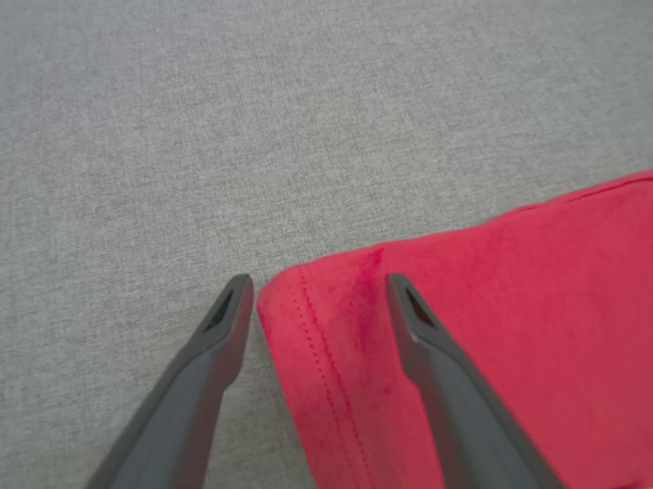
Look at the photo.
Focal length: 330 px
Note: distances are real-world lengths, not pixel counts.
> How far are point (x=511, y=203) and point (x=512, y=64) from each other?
8.0 centimeters
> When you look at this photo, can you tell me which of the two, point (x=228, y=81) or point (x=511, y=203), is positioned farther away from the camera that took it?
Point (x=228, y=81)
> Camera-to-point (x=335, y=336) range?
11.0 centimeters
